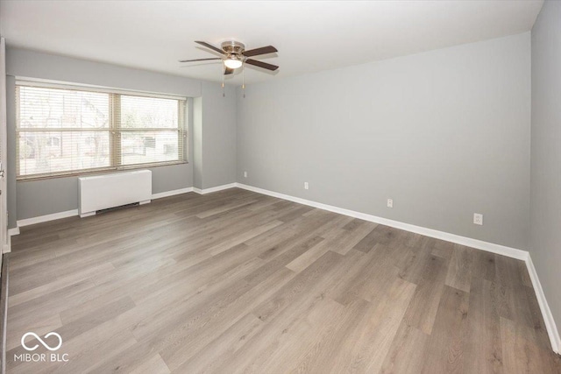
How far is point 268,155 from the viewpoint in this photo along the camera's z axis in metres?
5.68

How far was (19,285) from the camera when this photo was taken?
237 centimetres

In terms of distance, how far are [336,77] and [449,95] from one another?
174cm

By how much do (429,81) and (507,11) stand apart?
1095 mm

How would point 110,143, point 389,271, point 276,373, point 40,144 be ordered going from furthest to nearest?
1. point 110,143
2. point 40,144
3. point 389,271
4. point 276,373

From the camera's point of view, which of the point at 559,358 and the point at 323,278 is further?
the point at 323,278

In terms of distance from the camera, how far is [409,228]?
380 centimetres

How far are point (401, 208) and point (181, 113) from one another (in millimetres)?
4758

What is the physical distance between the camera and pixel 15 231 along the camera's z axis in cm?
352

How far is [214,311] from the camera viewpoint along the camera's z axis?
2.08 metres

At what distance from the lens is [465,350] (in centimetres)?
172

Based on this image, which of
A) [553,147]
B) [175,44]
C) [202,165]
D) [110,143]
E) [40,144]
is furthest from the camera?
[202,165]

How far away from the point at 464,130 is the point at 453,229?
1252 mm

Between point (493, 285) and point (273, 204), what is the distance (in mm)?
3430

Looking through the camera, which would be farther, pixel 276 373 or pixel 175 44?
pixel 175 44

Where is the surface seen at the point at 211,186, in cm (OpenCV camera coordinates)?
(-156, -2, 598)

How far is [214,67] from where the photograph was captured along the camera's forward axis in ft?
14.4

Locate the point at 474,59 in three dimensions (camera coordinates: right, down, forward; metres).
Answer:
(2.25, -1.48, 3.05)

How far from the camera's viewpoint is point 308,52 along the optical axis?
3.53m

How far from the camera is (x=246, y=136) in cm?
609

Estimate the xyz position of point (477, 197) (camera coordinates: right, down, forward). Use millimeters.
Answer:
(2379, 127, 3188)

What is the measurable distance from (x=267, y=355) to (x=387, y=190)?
3.05m

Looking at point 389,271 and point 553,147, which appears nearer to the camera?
point 553,147
